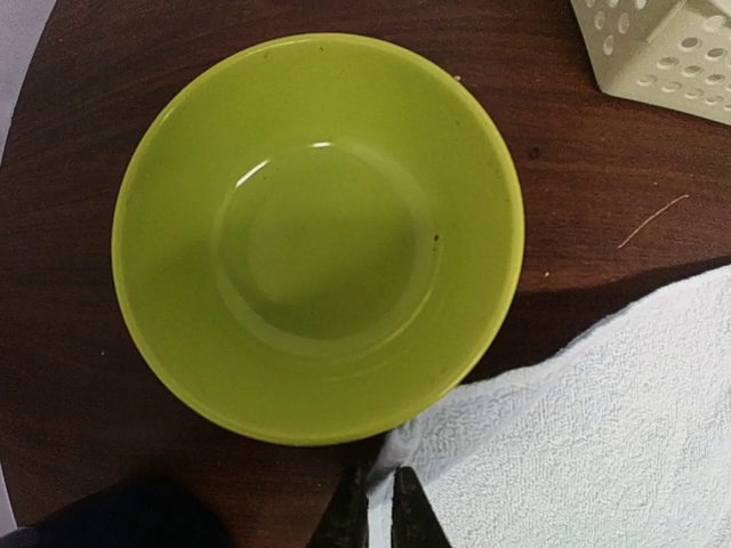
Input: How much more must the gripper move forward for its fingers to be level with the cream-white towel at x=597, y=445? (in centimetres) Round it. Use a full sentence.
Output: In the gripper's forward direction, the gap from the tips to the cream-white towel at x=597, y=445 measures 3 centimetres.
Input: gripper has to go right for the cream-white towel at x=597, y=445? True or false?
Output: true
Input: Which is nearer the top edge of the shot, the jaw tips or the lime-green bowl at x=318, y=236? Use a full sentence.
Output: The lime-green bowl at x=318, y=236 is closer to the top edge than the jaw tips.
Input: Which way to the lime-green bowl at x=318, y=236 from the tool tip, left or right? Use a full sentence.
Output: In this image, the lime-green bowl at x=318, y=236 sits on the gripper's left.
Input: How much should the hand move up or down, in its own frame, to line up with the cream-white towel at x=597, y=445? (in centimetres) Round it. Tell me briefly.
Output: You'd move 3 centimetres down.
